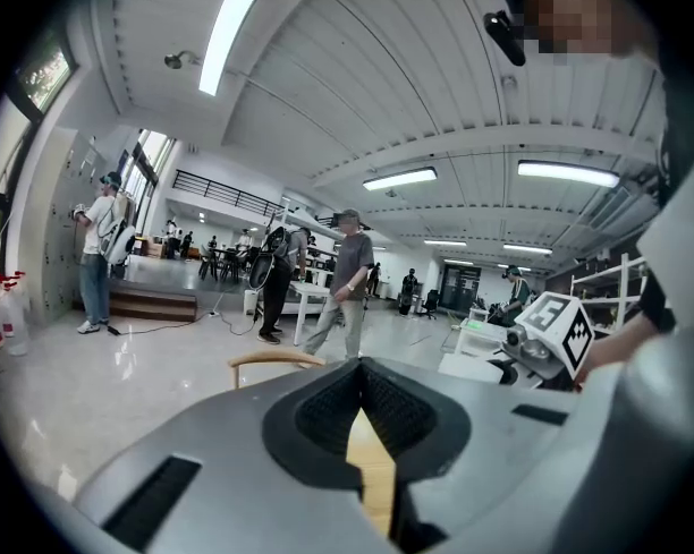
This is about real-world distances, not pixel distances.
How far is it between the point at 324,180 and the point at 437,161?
201.6cm

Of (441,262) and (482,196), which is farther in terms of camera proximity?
(441,262)

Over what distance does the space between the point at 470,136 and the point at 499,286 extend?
4.67 m

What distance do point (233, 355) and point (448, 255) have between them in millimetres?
5580

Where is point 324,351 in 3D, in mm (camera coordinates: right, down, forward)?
(-294, 978, 2127)

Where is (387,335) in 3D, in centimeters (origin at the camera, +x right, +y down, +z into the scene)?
(77.4, 115.0, 316.5)

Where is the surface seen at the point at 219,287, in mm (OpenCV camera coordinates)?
(-2505, 204, 2945)

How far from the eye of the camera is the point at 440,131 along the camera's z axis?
1442mm

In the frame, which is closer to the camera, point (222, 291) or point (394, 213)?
point (222, 291)

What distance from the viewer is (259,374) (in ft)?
4.57

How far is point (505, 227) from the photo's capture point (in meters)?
2.95

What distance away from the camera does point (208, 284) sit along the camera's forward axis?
112.34 inches

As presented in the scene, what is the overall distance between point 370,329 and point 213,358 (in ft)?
8.95

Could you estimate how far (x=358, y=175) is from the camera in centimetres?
285.5

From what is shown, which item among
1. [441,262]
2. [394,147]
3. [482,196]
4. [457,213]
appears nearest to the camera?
[394,147]

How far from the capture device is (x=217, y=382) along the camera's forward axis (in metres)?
1.11

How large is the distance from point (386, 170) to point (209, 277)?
14.447 ft

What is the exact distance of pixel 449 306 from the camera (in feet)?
15.74

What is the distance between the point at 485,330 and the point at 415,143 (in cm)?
237.2

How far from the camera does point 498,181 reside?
1.84 m

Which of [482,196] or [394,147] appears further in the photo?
[482,196]

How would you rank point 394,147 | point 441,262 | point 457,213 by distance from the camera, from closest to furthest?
point 394,147 < point 457,213 < point 441,262

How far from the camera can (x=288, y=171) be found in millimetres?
3010
